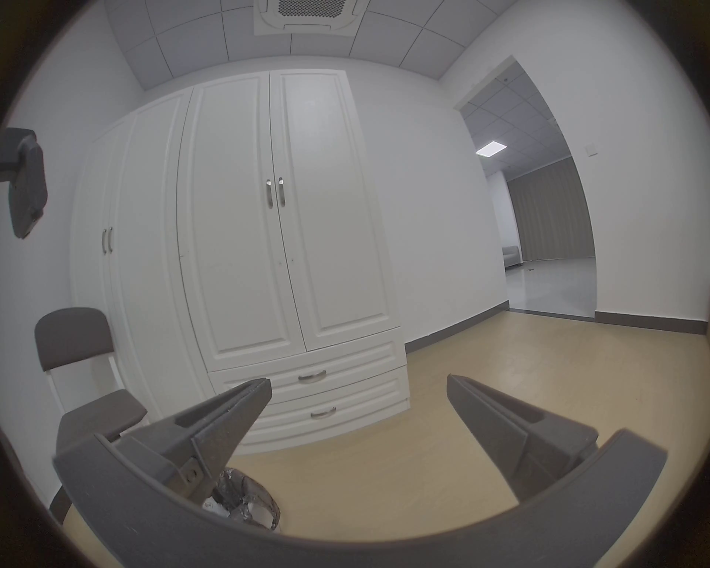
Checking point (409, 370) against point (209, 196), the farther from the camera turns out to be point (409, 370).
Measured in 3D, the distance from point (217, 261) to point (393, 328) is 72.1 centimetres.
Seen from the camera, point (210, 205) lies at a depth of 56.8 centimetres.
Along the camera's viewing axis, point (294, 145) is 64.5 centimetres out.
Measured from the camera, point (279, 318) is 65.3 centimetres away.
